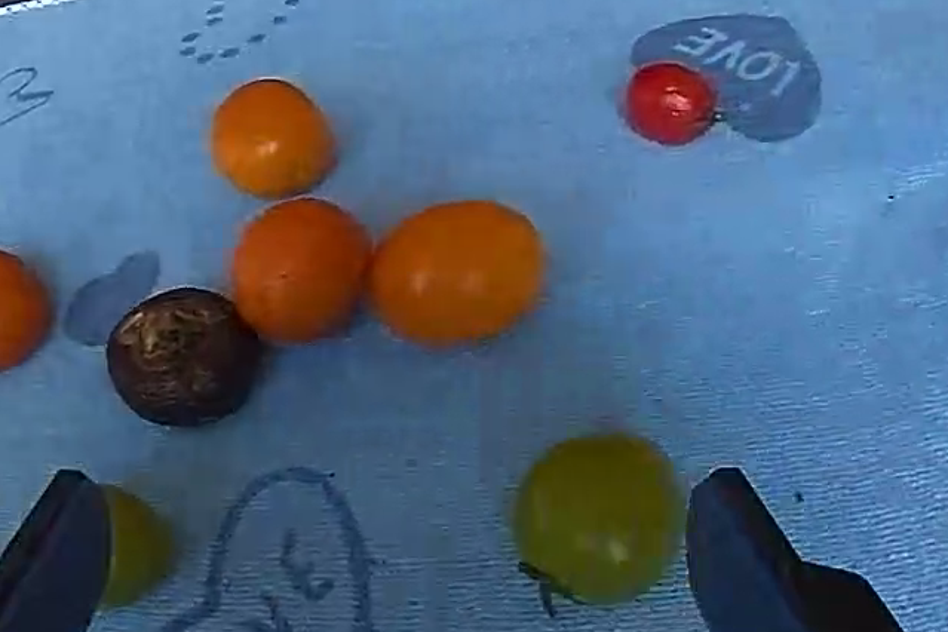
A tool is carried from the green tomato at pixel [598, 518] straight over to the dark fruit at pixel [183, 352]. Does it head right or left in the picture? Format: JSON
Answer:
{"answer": "left"}
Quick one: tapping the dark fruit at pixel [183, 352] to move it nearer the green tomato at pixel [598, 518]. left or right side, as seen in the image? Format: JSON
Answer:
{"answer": "left"}
